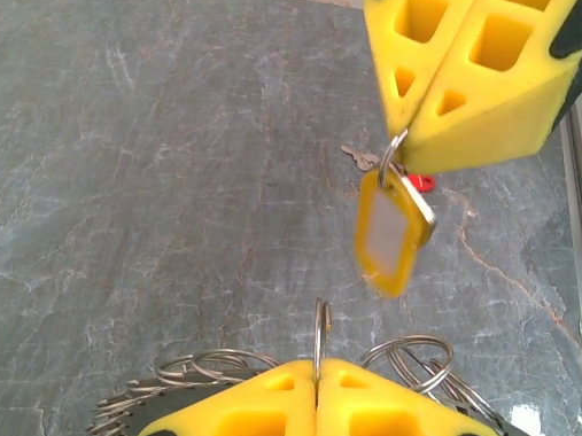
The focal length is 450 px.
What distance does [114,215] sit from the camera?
33.7cm

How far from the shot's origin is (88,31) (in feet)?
1.751

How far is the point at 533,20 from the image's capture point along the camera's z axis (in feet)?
0.289

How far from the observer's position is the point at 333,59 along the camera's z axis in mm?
497

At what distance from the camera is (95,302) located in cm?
28.7

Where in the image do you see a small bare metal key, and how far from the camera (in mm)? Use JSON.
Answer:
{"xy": [352, 154], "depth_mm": 385}

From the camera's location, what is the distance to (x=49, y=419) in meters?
0.239

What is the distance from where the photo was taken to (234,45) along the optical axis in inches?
20.32

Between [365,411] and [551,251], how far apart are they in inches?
11.84

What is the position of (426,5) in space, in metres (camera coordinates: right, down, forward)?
(0.031, -0.048, 0.100)

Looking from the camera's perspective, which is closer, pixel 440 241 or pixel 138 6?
pixel 440 241

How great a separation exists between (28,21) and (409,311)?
1.829 feet

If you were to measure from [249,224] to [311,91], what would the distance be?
7.33 inches

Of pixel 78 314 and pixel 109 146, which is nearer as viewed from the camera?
pixel 78 314

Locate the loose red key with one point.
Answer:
(416, 181)

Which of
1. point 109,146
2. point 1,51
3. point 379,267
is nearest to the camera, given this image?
point 379,267

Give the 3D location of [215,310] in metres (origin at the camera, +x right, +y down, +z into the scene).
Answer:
(-0.047, 0.058, 0.283)

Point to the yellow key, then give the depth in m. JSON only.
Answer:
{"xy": [389, 232], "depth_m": 0.113}

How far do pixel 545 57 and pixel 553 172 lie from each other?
13.19 inches

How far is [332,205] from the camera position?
34.5 cm
